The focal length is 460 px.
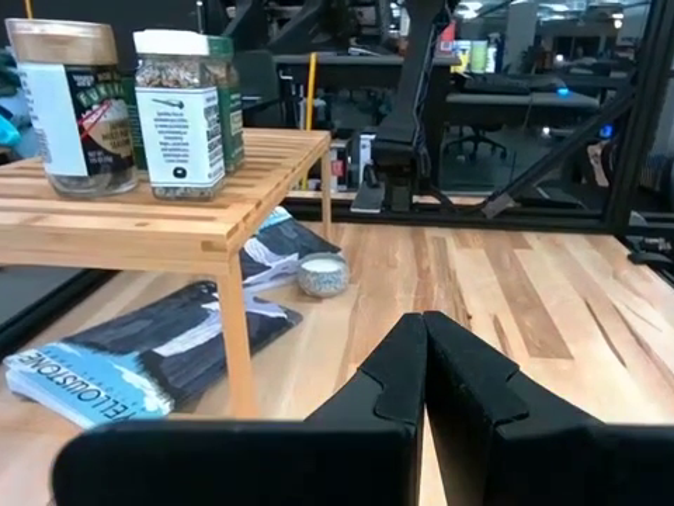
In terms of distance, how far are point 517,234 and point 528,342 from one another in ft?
1.044

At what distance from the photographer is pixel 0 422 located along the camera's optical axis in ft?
1.208

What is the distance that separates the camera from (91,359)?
410 mm

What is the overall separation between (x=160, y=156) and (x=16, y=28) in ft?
0.348

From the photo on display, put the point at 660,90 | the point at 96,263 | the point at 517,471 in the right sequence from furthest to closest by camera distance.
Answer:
the point at 660,90, the point at 96,263, the point at 517,471

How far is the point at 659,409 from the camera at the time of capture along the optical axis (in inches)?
14.11

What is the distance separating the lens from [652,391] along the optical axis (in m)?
0.378

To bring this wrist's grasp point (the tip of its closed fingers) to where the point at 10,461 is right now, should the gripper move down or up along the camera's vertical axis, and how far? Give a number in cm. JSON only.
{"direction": "down", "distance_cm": 12.8}

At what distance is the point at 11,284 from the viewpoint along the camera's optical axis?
2.078m

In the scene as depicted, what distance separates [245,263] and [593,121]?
55.6 centimetres

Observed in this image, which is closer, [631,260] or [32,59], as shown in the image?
[32,59]

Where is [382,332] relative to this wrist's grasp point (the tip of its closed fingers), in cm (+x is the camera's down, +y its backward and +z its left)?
(6.3, -36.6, -2.9)

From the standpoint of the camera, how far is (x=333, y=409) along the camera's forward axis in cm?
6.1

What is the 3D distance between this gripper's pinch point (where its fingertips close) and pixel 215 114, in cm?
26.8

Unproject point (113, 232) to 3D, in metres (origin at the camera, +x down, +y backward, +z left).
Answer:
(-0.012, -0.278, 0.131)

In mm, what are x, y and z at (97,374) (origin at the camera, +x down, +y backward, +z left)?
(101, -393, 199)

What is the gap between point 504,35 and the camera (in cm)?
310.0

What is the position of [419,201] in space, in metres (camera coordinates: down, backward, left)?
(-0.089, -0.787, -0.145)

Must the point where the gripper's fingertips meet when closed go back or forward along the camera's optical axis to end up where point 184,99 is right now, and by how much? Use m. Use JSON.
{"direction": "forward", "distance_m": 0.189}

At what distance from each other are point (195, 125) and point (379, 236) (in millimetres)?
448

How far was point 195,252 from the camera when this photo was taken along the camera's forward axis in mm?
275

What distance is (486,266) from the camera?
0.617 metres

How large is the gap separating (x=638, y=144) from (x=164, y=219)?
0.681 meters

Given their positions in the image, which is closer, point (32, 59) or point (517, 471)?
point (517, 471)

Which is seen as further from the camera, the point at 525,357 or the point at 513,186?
the point at 513,186

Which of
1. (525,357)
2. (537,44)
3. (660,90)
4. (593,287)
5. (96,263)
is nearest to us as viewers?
(96,263)
